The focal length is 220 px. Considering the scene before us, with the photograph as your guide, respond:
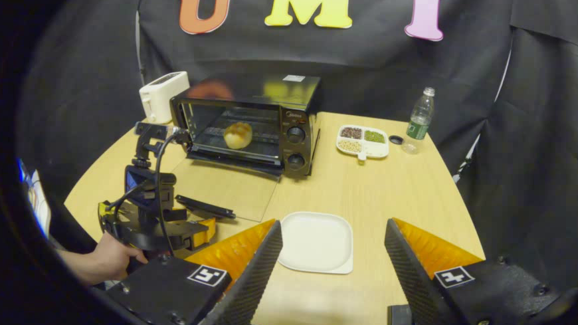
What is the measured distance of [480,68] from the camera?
0.540 m

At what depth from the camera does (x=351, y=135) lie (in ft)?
1.999

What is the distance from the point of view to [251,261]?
0.104 m

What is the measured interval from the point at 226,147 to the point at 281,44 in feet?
1.802

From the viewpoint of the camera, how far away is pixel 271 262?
0.128 metres

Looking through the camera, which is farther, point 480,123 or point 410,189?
point 480,123

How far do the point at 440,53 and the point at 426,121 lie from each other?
1.427ft

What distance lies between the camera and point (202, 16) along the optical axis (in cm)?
67.2

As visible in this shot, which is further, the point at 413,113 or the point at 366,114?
the point at 366,114

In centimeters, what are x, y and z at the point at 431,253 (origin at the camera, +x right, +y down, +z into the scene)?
(7.3, 6.0, 8.7)

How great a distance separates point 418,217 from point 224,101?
1.607 ft

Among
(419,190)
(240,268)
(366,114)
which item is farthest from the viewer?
(366,114)

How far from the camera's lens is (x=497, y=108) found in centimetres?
56.6

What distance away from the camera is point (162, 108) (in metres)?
0.665

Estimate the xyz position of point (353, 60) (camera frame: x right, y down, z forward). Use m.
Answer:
(0.235, -0.447, 0.712)

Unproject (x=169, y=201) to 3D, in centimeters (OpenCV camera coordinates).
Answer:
(-17.9, 6.8, 27.2)

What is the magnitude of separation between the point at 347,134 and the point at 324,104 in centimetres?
30.6

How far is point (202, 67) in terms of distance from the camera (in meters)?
0.845

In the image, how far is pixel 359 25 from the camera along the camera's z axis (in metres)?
0.616

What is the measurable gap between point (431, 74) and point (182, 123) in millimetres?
905

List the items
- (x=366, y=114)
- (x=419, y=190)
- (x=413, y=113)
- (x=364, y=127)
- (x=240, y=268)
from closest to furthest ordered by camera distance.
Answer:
(x=240, y=268) → (x=419, y=190) → (x=413, y=113) → (x=364, y=127) → (x=366, y=114)

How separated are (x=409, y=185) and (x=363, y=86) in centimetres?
52.1

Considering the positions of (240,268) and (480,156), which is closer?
(240,268)
